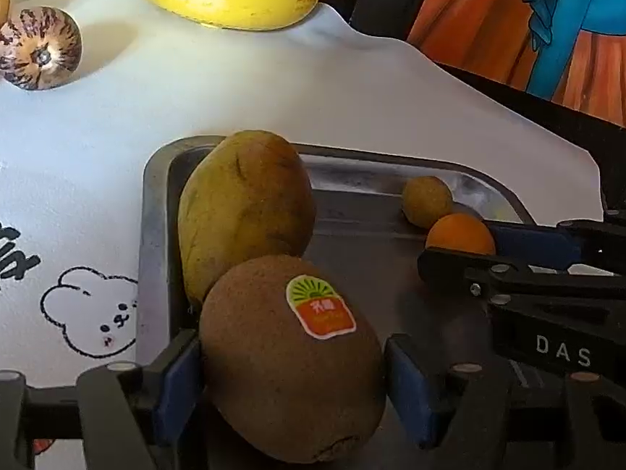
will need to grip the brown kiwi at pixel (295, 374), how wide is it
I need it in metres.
Approximately 0.058 m.
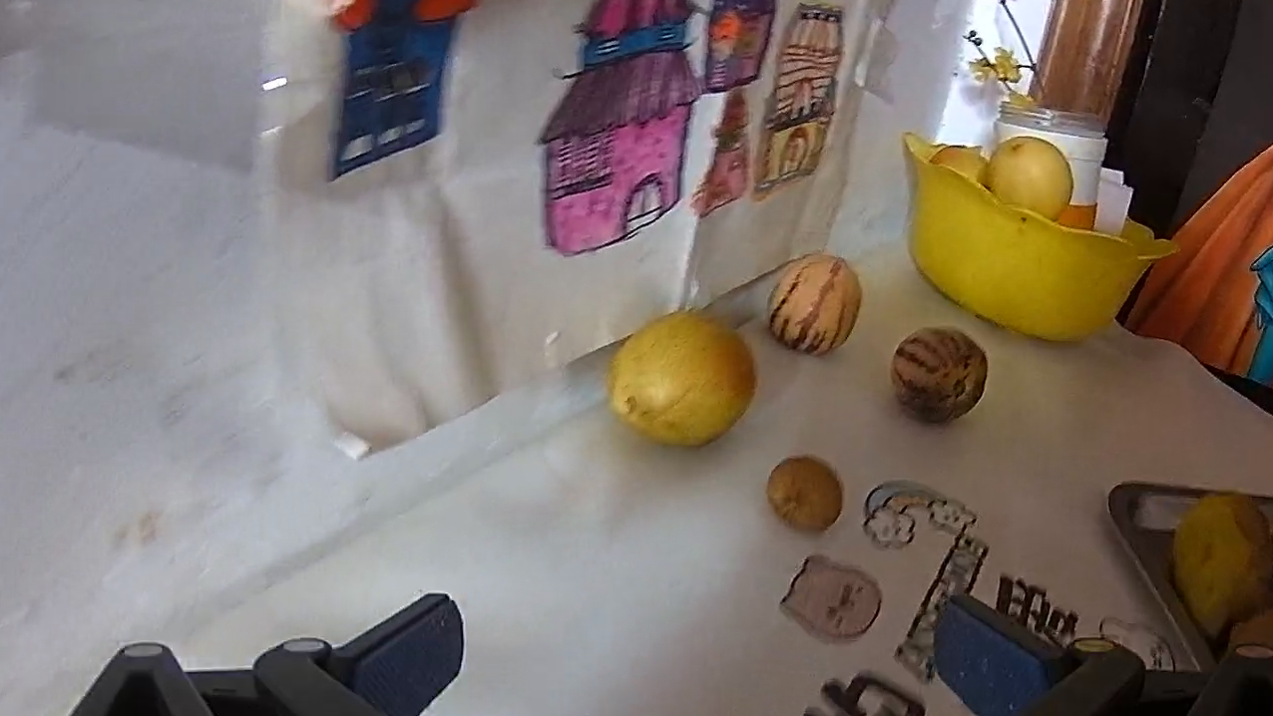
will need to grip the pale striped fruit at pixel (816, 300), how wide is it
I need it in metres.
Approximately 0.047 m.
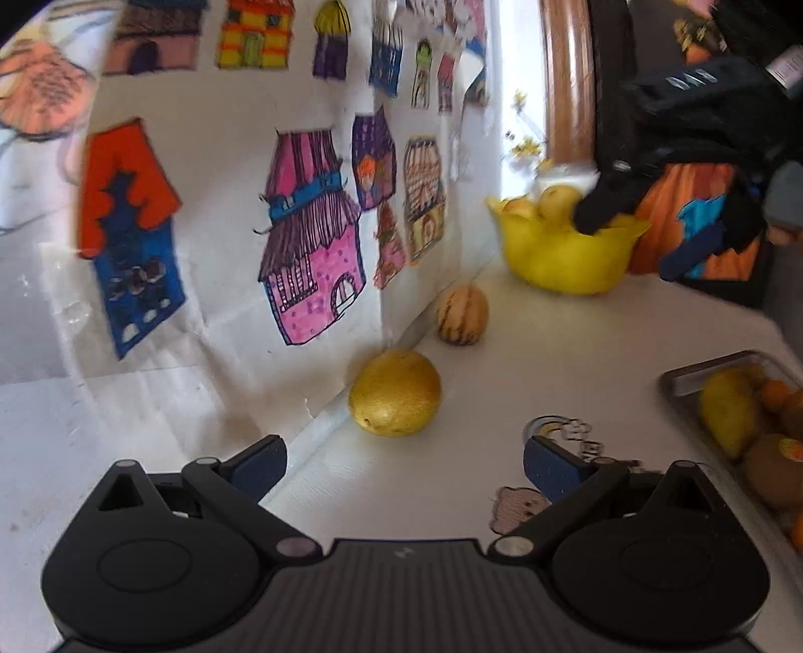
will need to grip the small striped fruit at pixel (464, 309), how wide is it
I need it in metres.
Approximately 0.045 m.
